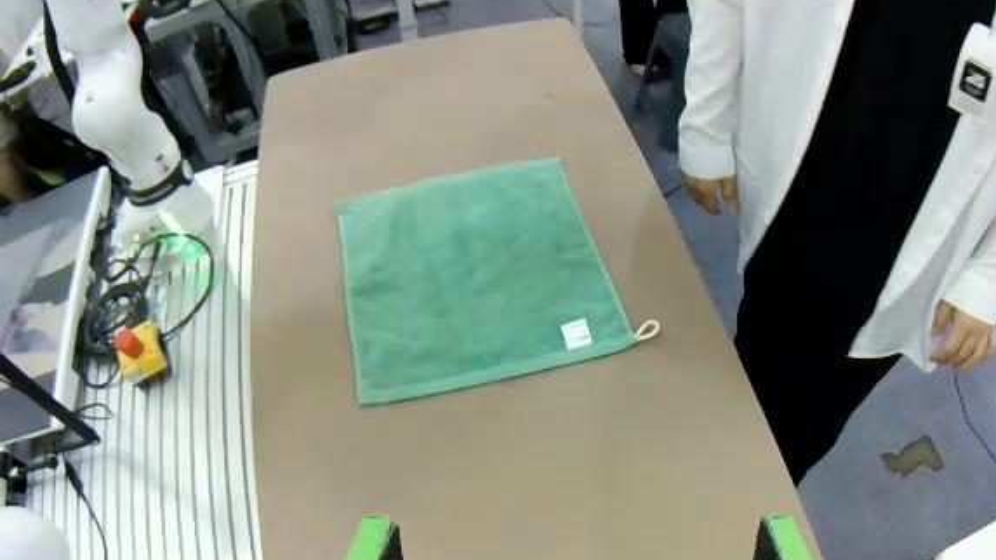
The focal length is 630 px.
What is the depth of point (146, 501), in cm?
79.3
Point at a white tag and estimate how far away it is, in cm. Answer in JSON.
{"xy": [577, 336], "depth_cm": 76.6}
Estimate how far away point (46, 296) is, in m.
0.896
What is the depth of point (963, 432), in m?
1.666
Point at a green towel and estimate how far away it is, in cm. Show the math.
Position in the image: (477, 280)
Endpoints: (348, 304), (596, 252)
Size in the image = √((596 - 348)² + (304 - 252)²) = 253 px
Actual size ≈ 33.4 cm
Distance = focal length × actual size / size in the image = 630 × 33.4 / 253 = 83.2 cm
